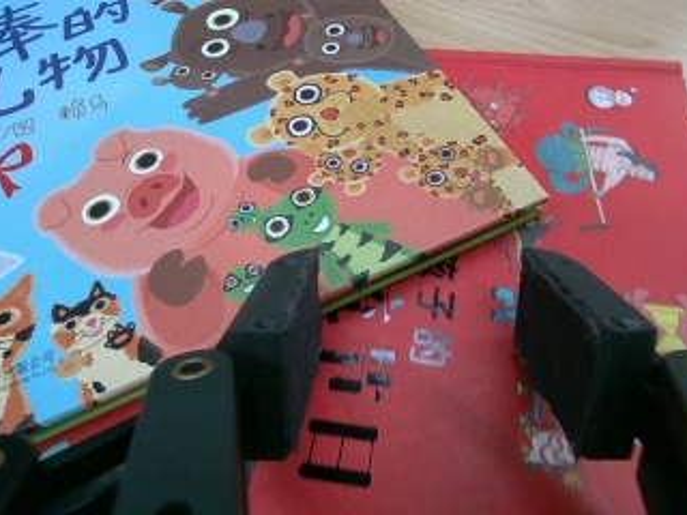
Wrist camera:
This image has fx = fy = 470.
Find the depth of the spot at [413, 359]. 107 mm
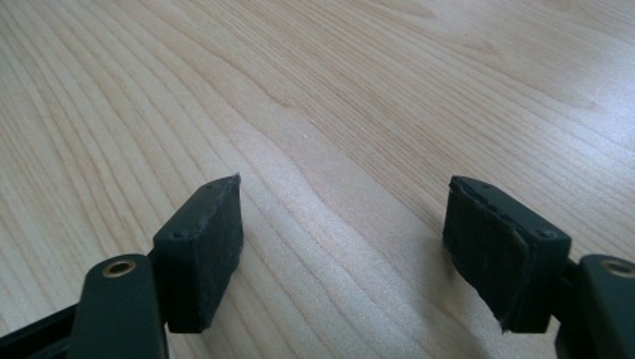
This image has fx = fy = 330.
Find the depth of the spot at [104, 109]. 135 mm
